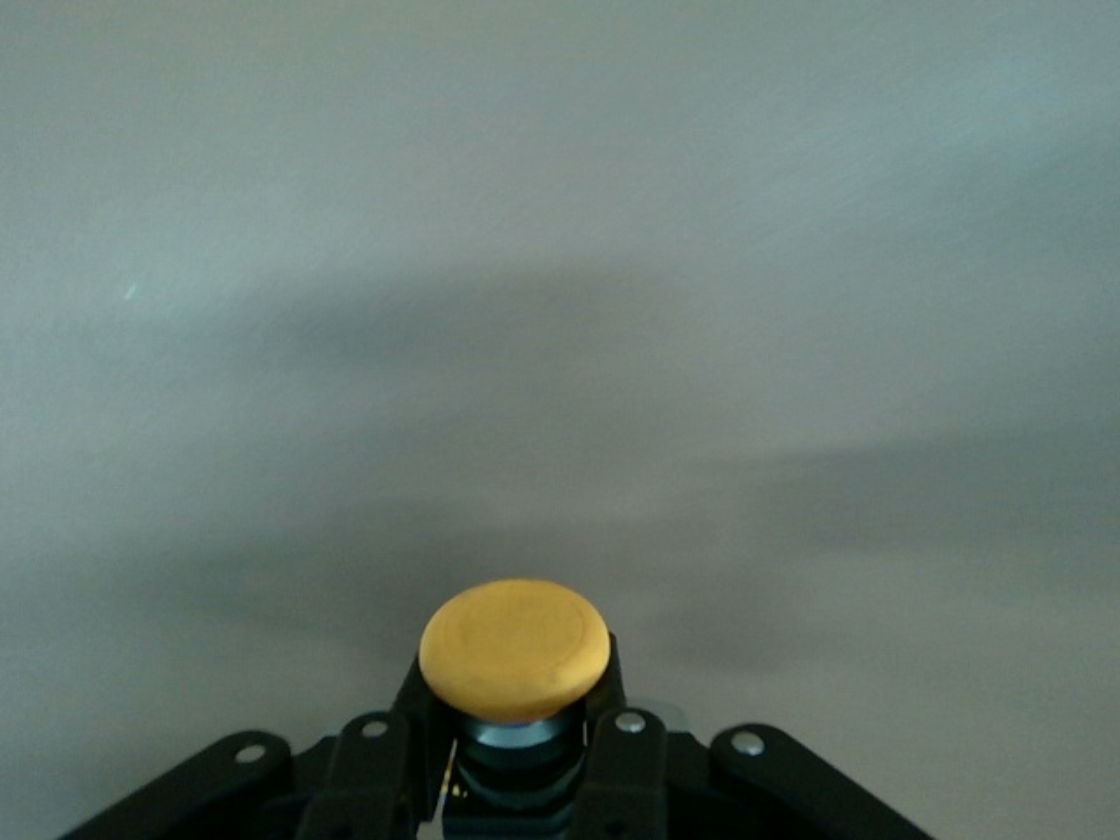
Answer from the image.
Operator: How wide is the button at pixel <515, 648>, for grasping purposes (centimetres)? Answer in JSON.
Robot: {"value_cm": 4}
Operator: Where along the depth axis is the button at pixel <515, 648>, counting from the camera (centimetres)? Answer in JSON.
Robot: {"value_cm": 14}
